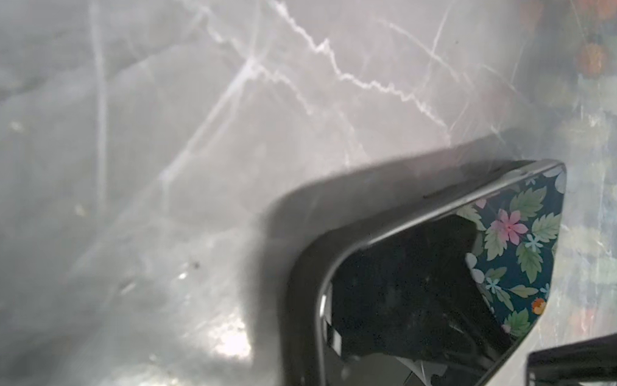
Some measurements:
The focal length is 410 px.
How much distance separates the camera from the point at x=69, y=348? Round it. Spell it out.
Seven centimetres.
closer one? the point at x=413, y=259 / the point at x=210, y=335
The point at x=210, y=335.
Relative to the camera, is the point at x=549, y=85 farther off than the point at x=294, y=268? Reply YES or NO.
YES.
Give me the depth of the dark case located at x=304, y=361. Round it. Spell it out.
Nine centimetres.
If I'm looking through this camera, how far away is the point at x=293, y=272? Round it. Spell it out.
Nine centimetres.
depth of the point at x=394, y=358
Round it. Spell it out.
Ten centimetres.
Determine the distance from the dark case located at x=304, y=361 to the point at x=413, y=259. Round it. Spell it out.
Four centimetres.
